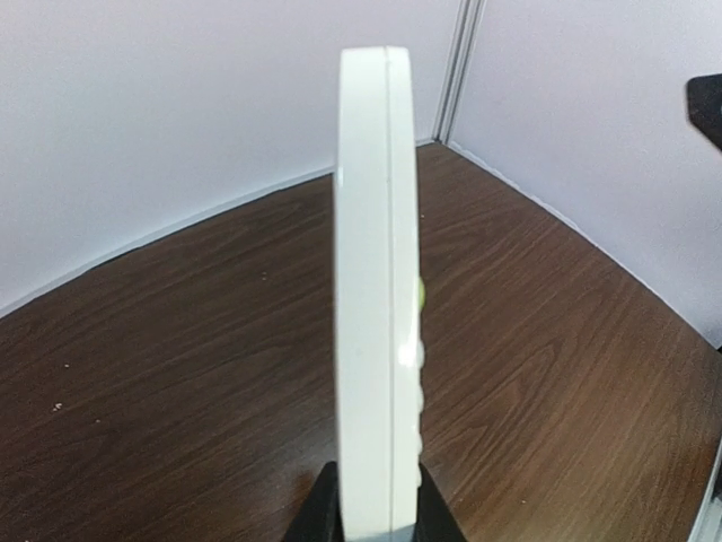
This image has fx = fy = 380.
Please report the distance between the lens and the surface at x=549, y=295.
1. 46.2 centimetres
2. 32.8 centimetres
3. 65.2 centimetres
1
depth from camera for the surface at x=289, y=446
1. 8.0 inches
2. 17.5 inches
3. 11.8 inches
3
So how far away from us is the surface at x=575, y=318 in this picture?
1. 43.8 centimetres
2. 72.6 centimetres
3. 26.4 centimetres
1
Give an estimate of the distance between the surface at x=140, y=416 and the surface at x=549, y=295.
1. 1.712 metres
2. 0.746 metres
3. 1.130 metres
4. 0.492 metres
4
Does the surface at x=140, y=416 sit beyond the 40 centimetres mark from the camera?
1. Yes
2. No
2
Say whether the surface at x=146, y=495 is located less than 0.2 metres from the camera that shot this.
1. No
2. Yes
1
